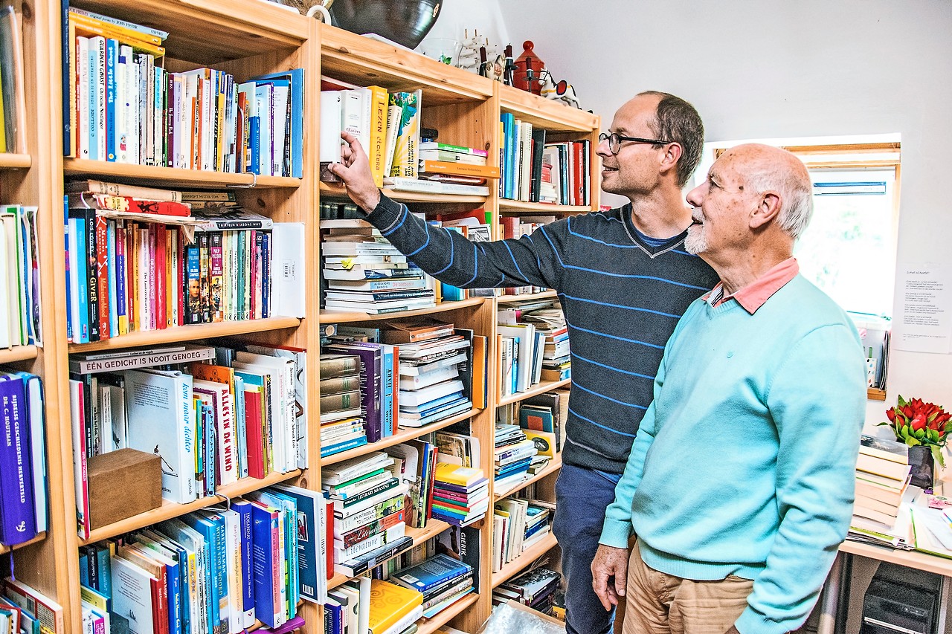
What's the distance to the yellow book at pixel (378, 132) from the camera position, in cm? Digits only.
210.3
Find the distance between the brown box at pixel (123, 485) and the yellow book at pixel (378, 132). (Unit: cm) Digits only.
92.5
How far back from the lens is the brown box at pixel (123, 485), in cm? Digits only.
167.1
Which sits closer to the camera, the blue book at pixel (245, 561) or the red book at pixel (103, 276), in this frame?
red book
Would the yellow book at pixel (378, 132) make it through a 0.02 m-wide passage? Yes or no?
no
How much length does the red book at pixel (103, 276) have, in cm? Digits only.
21.0
